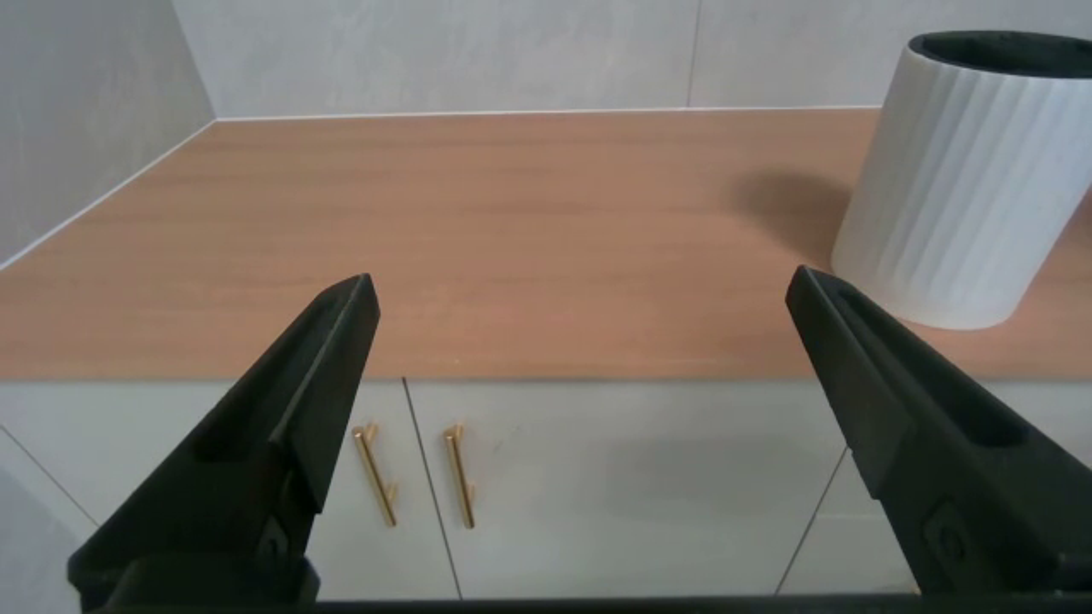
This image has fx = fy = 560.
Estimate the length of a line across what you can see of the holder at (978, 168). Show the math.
Real span: about 23.4 cm
Endpoints: (925, 324), (1026, 32)
Span in pixels = sqrt((1026 - 925)^2 + (324 - 32)^2) = 309 px
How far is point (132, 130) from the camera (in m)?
0.720
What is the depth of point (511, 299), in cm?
49.1
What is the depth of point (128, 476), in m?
0.571
